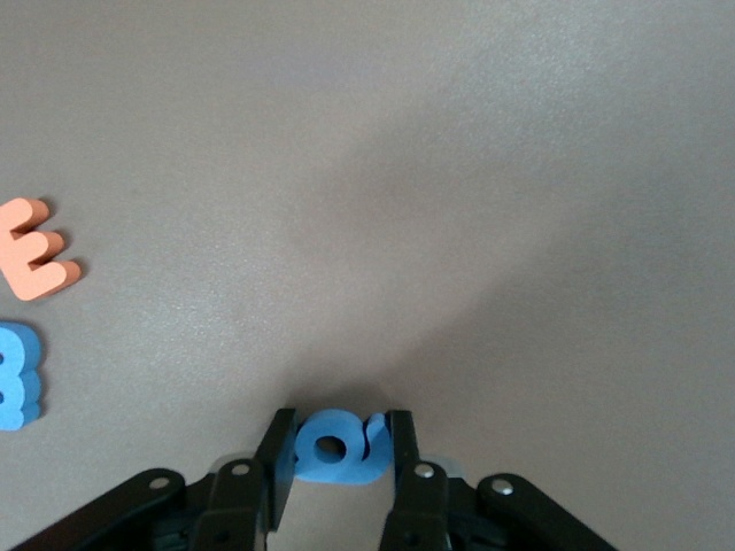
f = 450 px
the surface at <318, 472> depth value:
15 cm
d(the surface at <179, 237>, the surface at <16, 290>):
6 cm
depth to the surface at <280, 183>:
15 cm
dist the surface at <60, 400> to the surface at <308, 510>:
10 cm
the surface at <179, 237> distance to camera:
15 cm
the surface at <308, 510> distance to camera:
16 cm
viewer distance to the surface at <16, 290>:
15 cm
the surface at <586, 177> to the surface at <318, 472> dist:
13 cm
